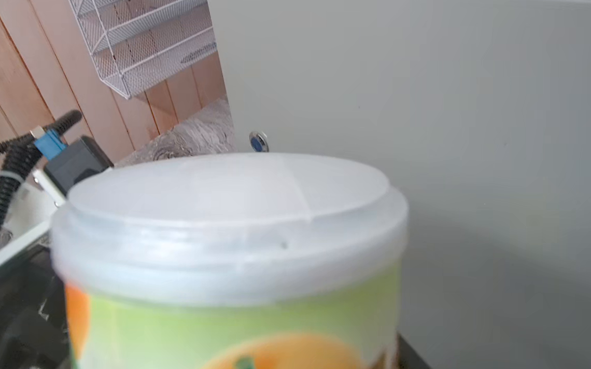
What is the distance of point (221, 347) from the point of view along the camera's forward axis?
0.154 ft

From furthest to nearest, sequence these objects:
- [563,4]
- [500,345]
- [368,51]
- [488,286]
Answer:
[500,345], [488,286], [368,51], [563,4]

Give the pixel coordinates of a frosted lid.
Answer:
(230, 234)

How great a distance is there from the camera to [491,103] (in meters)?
0.184

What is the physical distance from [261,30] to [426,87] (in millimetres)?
131

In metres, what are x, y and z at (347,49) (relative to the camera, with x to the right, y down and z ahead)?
(0.031, -0.080, 0.220)

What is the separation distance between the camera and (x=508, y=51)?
166mm

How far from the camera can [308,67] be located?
0.251 m

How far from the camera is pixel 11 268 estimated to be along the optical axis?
0.180 m

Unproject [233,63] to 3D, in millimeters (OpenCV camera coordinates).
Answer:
(-60, -106, 311)

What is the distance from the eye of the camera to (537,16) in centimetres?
15.2

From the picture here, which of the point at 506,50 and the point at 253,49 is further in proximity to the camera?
the point at 253,49

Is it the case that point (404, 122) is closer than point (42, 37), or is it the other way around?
point (404, 122)

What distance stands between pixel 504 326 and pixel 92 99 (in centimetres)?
68.2

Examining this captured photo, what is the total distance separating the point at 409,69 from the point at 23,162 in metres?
0.231

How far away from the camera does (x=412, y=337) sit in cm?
34.9

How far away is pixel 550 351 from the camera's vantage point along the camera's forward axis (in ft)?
0.814

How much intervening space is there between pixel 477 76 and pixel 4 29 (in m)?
0.644
